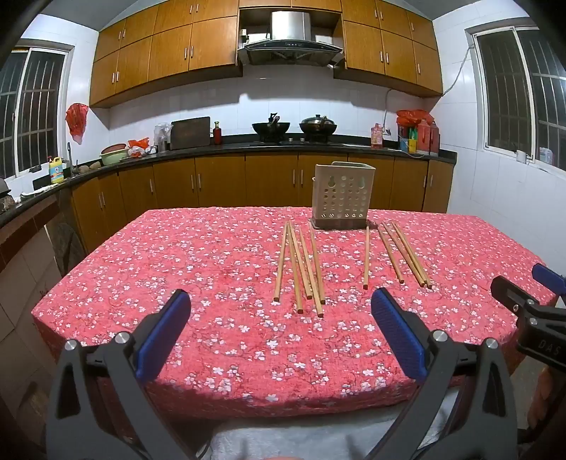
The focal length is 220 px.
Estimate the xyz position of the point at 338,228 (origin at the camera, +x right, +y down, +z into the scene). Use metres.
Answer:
(0.127, -0.007, 0.481)

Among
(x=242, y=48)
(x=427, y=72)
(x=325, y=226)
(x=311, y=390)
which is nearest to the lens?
(x=311, y=390)

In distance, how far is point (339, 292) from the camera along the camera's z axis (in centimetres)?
28.3

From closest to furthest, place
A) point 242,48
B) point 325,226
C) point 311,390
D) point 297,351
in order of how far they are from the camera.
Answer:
1. point 311,390
2. point 297,351
3. point 325,226
4. point 242,48

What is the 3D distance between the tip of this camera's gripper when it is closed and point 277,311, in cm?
13.7

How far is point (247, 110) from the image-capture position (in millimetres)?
1807

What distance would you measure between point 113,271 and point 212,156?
130.2 cm

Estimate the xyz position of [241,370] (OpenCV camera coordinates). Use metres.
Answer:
(-0.039, 0.134, 0.176)

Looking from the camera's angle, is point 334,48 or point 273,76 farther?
point 273,76

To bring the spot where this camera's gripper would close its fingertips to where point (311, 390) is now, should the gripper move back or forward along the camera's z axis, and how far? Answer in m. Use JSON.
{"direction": "forward", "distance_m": 0.025}

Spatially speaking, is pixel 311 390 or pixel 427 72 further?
pixel 427 72

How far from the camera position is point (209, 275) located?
317 mm

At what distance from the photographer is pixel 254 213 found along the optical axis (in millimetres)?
565

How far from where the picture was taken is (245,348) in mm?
202

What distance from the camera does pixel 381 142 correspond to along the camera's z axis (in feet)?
6.211

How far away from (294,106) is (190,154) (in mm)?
1067

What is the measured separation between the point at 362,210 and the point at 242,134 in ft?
5.748

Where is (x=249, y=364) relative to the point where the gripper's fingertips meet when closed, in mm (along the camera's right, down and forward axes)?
(-32, 95, 52)

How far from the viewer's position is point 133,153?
1.680 meters

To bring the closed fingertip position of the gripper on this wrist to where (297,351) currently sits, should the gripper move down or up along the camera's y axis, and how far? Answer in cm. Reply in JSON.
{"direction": "down", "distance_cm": 8.8}

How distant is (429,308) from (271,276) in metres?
0.237

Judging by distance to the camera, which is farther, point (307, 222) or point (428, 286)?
point (307, 222)

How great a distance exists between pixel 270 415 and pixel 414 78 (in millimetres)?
2366

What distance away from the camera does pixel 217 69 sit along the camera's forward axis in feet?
4.572

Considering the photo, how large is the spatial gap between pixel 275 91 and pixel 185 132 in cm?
94.0

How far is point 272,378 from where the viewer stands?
0.168 metres

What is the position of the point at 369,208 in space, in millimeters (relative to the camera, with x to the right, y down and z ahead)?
(716, -186, 1673)
